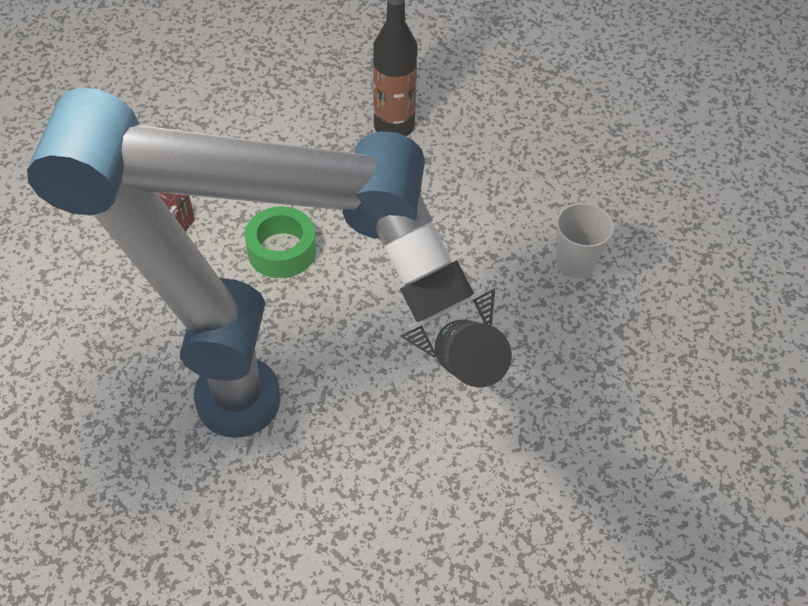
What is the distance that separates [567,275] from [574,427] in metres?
0.287

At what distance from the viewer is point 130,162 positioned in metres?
1.190

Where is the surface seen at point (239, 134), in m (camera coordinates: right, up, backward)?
(-0.301, 0.308, -1.948)

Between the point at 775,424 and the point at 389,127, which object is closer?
the point at 775,424

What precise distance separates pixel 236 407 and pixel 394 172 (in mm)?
442

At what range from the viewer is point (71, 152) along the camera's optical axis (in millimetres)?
1132

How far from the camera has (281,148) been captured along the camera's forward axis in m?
1.302

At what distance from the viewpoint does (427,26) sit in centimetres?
213.2

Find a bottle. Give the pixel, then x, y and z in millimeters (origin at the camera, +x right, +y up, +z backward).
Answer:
(473, 353), at (83, -60, -1268)

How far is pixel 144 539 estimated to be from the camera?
4.879ft

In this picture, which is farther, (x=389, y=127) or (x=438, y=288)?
(x=389, y=127)

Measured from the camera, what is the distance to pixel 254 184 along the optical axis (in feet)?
4.189

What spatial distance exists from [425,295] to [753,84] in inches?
39.45

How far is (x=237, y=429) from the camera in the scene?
156.0 cm

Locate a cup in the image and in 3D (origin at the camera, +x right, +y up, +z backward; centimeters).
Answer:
(582, 231), at (29.6, 11.8, -177.2)

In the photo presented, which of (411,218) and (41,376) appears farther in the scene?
(41,376)

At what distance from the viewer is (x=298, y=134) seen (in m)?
1.950

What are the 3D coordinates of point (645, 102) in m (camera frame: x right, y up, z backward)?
(0.456, 0.380, -2.016)

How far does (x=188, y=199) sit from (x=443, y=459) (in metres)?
0.615
